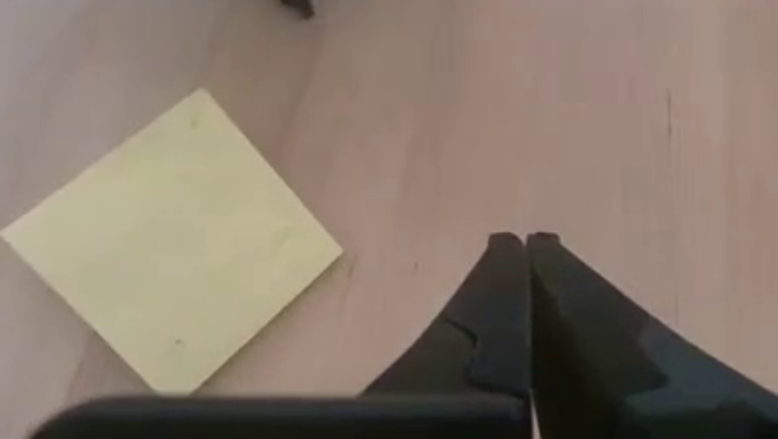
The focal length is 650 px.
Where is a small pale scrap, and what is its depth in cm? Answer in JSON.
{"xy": [175, 243], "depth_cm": 21.4}
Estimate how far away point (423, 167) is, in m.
0.269
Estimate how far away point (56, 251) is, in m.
0.199
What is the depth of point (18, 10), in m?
0.272
